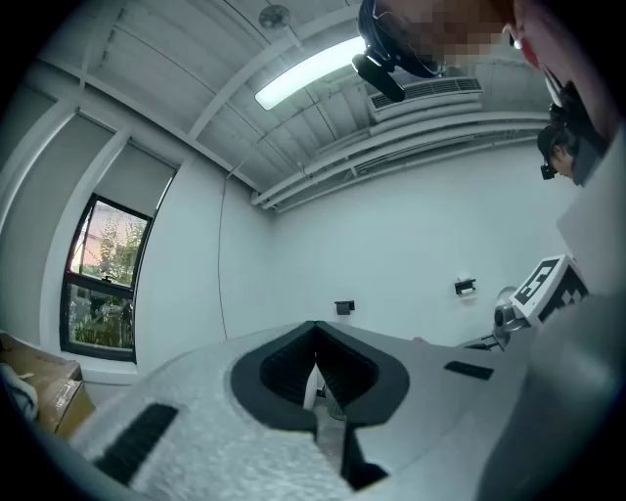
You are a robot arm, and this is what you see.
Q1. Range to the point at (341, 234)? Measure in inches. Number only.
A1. 68

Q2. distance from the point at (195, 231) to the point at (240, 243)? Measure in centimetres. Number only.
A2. 59

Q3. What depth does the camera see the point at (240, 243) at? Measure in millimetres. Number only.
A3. 1799

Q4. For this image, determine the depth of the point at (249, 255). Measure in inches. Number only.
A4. 75

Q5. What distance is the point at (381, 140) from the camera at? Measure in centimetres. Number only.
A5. 124

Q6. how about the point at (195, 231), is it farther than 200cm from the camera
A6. No

